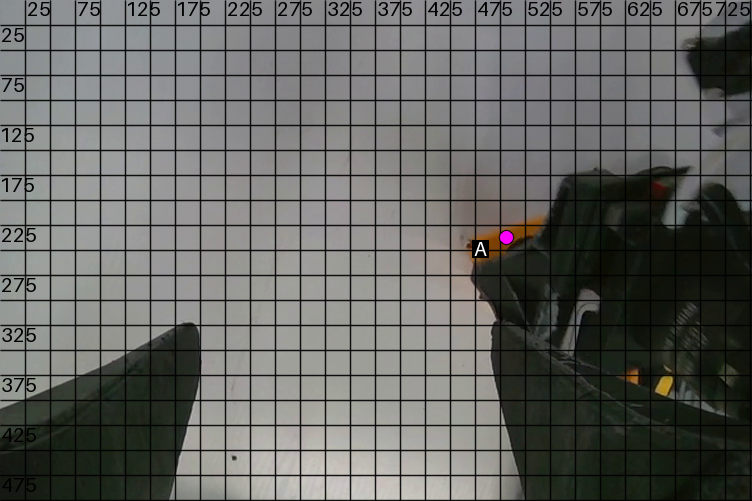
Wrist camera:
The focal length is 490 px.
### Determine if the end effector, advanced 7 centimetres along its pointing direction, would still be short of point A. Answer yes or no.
yes

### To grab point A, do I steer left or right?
right

